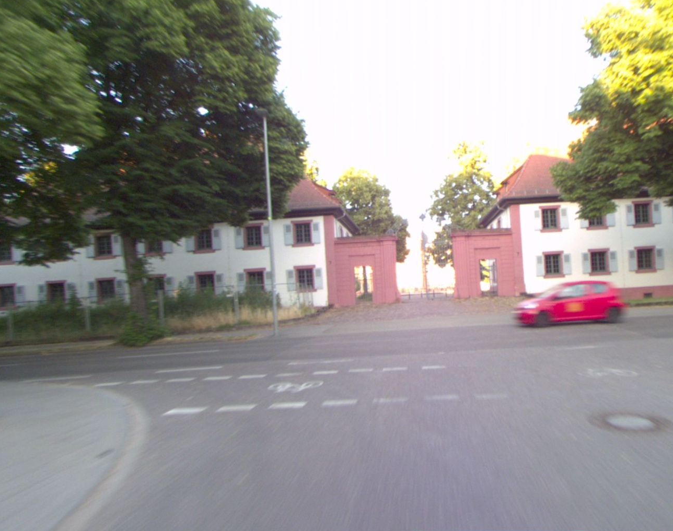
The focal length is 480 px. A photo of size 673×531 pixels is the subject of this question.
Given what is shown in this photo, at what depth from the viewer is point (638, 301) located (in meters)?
13.6

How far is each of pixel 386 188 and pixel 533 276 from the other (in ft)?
73.2

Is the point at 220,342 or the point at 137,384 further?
the point at 220,342

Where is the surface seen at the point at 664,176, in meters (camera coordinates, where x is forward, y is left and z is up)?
(17.52, -13.36, 3.69)

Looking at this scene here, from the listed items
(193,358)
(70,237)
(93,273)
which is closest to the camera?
(193,358)

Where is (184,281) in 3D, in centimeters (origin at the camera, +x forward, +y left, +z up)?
(3291, 937, -114)

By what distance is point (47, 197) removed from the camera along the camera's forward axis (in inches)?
1054

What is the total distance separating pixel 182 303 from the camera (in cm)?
2636

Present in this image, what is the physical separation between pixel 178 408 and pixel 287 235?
24.4 metres

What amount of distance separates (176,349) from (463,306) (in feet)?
49.8

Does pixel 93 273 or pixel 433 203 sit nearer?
pixel 93 273

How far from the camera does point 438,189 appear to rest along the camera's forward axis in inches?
1938

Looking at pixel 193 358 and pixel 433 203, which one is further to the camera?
pixel 433 203

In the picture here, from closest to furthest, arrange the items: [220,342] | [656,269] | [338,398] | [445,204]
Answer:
1. [338,398]
2. [220,342]
3. [656,269]
4. [445,204]

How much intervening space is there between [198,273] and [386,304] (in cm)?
1226

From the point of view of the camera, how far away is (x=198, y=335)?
74.7ft

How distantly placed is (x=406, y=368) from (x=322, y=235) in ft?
72.8

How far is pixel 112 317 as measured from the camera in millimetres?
26797

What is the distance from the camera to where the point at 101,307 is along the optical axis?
92.8ft

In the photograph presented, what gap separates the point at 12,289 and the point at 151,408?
113ft

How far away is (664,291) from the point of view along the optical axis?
2752cm

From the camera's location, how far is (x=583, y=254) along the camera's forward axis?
28529mm

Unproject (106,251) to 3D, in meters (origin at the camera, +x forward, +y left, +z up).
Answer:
(34.03, 14.37, 0.80)
